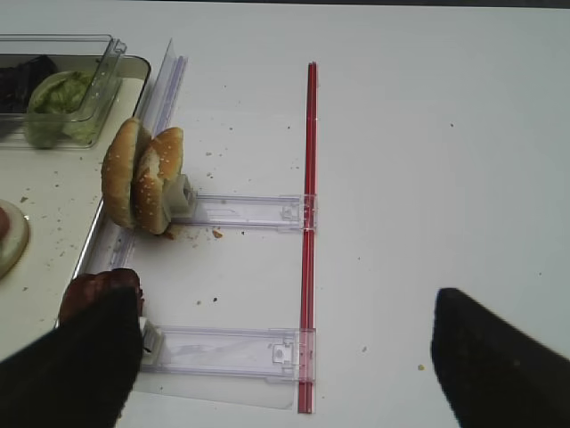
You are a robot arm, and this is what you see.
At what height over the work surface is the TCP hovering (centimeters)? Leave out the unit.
22.1
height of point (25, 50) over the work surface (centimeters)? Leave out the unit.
3.4
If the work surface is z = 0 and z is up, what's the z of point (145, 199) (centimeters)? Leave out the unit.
6.7
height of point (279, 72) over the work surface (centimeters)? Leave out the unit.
0.0
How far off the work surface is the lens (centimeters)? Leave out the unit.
33.7
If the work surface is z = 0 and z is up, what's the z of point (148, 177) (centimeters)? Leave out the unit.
7.9
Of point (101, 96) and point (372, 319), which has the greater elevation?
point (101, 96)
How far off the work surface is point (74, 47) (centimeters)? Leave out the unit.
3.9
